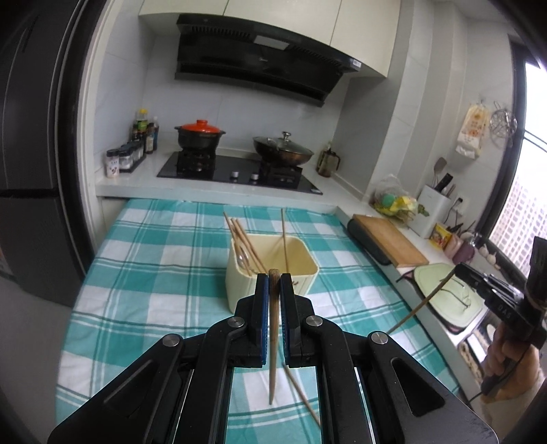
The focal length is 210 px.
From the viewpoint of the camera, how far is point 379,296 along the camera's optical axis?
0.537m

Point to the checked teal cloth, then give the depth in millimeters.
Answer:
(154,273), 424 millimeters

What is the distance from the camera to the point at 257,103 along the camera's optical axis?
1091mm

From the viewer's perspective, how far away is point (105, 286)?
34.1 cm

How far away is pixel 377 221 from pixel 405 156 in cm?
47.6

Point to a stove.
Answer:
[239,172]

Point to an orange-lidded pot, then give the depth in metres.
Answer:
(200,135), 0.812 metres

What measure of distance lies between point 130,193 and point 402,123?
4.179ft

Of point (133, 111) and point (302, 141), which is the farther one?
point (302, 141)

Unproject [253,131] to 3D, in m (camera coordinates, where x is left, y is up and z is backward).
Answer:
(0.111, 0.571, -1.184)

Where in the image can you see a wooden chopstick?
(272, 345)

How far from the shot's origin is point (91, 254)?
0.640 meters

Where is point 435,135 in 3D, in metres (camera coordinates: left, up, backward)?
(-0.816, 0.451, -0.743)

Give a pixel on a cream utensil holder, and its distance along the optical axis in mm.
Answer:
(239, 279), 349 mm

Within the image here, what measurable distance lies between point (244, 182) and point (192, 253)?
443 mm

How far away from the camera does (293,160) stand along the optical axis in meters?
0.950

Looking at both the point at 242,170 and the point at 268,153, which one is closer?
the point at 268,153

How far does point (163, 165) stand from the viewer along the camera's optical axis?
2.792 ft

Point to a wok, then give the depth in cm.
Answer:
(281, 150), 88.7 cm

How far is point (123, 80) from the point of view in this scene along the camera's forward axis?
1.838 ft

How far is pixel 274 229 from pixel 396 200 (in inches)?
24.17

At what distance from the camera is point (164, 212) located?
63.5 centimetres

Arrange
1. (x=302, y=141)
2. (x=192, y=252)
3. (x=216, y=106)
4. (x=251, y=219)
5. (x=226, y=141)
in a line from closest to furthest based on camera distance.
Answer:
1. (x=192, y=252)
2. (x=251, y=219)
3. (x=216, y=106)
4. (x=226, y=141)
5. (x=302, y=141)
